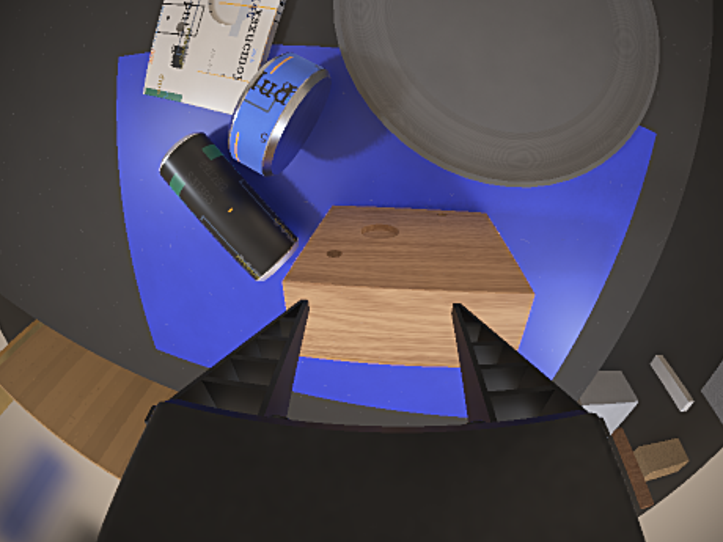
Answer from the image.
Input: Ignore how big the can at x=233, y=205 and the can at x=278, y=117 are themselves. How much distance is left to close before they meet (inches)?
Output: 1.0
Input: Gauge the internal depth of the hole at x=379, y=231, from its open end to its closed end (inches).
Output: 0.2
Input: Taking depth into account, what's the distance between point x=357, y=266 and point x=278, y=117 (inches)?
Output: 3.8
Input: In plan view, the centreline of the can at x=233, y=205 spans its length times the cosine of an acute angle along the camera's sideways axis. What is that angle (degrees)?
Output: 49
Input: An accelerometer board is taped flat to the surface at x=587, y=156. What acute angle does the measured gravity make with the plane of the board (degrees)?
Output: 61
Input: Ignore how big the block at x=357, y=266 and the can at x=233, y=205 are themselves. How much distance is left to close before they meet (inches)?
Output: 1.0
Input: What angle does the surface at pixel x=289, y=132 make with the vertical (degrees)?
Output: 1
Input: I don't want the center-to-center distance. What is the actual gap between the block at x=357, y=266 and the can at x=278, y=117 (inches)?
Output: 1.9
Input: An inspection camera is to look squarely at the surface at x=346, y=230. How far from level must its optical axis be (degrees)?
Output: 0
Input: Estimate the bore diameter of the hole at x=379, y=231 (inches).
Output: 1.1
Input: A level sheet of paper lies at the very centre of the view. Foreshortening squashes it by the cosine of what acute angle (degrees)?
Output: 30
